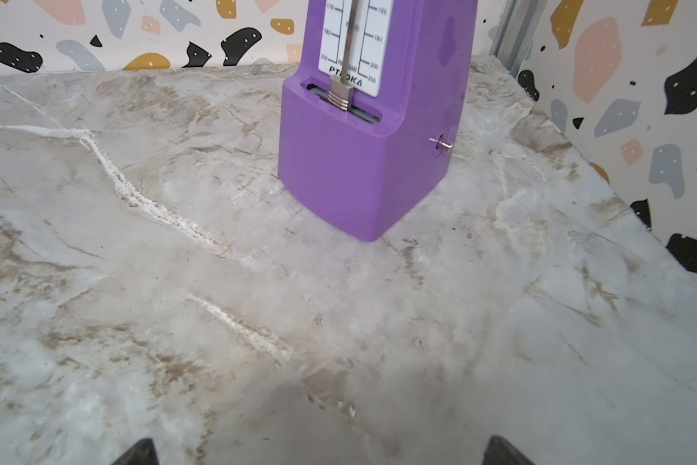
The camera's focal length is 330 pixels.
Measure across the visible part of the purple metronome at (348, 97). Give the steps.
Physical size: about 10.8 cm
Opposite edges: (282, 89), (461, 113)
Size in the image = sqrt((461 - 282)^2 + (113 - 89)^2) = 181 px
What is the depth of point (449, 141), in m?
0.216
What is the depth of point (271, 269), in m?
0.198
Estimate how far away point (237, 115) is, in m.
0.296
